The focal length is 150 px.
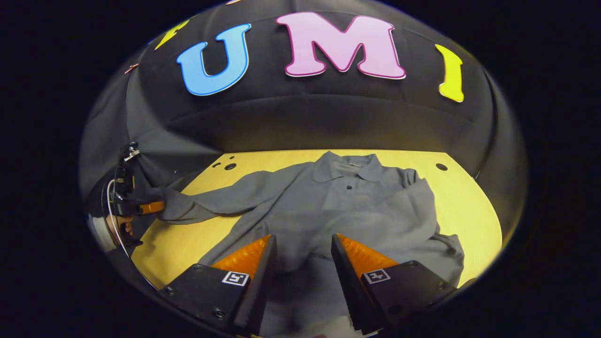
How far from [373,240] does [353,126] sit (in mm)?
429

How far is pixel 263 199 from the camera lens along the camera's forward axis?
0.383 meters

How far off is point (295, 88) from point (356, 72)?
19.9cm

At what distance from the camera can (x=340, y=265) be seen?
0.307 feet

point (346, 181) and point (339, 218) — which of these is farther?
point (346, 181)

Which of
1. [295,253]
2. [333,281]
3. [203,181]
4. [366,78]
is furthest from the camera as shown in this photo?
[203,181]

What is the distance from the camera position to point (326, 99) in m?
0.421

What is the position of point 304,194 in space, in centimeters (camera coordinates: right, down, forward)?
(0.7, 6.3, 38.7)

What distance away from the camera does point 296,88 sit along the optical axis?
1.316 ft

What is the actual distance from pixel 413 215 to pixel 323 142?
0.434 meters

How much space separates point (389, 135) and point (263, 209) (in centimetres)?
52.9

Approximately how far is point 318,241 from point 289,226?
73mm

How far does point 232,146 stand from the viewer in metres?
0.581

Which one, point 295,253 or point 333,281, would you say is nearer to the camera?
point 333,281

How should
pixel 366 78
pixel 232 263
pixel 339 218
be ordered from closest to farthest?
pixel 232 263
pixel 339 218
pixel 366 78

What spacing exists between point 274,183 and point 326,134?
0.908 feet

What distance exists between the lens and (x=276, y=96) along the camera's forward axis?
1.409ft

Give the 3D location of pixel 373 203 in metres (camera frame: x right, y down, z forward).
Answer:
(0.172, 0.082, 0.323)

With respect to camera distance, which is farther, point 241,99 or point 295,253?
point 241,99

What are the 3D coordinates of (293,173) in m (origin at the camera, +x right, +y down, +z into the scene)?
(-0.024, 0.003, 0.480)

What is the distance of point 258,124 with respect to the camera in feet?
1.697

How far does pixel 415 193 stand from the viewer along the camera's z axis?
275 mm

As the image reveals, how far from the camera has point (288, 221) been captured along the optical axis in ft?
0.967
